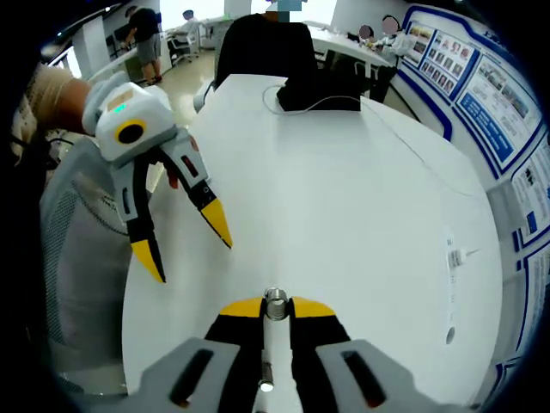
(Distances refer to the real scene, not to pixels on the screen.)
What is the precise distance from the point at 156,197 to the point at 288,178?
213 mm

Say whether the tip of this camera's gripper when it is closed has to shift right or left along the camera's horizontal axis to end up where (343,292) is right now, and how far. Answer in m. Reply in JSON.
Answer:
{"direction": "right", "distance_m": 0.081}

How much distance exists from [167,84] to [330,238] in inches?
119.72

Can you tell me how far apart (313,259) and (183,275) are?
0.170 metres

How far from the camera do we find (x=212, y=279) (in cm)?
20.3

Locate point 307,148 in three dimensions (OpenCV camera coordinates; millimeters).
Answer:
(53, -116, 313)

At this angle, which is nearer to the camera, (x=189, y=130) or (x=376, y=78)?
(x=189, y=130)

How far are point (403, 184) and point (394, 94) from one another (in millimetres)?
3532

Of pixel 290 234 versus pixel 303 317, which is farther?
pixel 290 234

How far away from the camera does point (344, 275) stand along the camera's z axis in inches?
8.70

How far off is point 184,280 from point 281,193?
18.2 centimetres

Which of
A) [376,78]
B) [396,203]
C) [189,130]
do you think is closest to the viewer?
[396,203]

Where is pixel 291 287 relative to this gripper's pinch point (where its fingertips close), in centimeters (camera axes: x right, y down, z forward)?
(1.2, 3.1, 8.3)

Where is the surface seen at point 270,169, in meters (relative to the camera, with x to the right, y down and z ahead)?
(-0.013, -0.069, 0.283)

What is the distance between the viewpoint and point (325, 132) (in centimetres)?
34.2

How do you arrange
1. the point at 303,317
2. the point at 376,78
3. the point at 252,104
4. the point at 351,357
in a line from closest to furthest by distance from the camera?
the point at 351,357
the point at 303,317
the point at 252,104
the point at 376,78

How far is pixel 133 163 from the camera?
0.142 metres

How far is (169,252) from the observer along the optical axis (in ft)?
0.685

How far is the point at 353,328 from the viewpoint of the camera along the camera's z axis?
0.621ft

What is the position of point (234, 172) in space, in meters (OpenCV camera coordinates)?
(-0.069, -0.062, 0.273)

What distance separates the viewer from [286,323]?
188 millimetres

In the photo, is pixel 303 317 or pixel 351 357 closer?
pixel 351 357

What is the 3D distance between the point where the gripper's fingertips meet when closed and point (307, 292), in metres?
0.096

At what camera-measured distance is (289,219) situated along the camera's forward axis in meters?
0.248

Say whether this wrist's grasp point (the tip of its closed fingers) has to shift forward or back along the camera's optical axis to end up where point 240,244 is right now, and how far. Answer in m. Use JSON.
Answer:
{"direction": "forward", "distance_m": 0.100}

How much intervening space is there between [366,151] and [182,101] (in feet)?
6.937

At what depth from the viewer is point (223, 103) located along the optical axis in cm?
36.1
